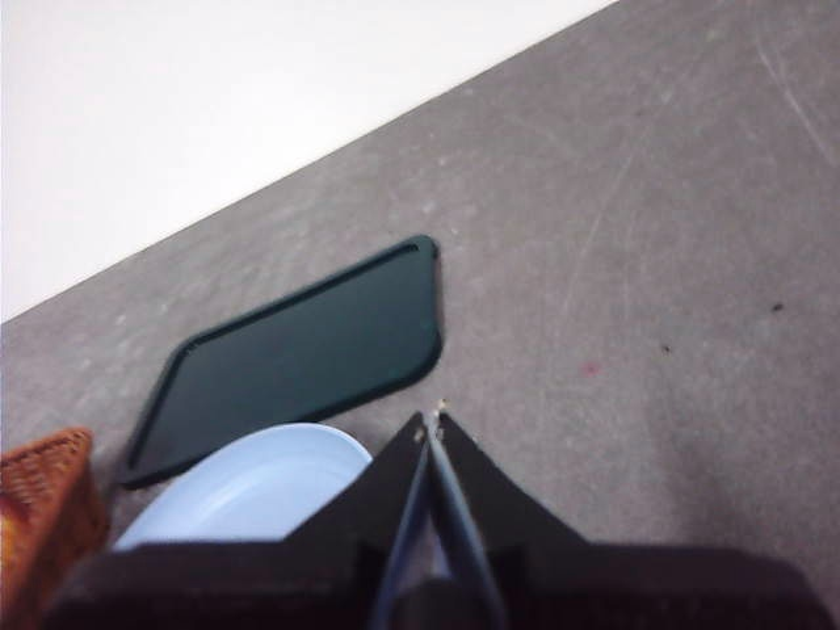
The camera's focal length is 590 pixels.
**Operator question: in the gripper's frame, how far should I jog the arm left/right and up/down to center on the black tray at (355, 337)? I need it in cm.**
5.4 to the left and 9.6 down

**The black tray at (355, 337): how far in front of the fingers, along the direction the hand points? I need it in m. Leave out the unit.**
0.280

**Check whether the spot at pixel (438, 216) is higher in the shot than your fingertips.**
yes

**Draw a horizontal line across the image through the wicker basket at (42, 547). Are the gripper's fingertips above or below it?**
above

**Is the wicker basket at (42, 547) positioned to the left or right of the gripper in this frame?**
left

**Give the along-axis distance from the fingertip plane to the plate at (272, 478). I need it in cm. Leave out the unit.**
18.1

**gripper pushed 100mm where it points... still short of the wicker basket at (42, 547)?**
yes

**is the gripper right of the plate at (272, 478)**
yes

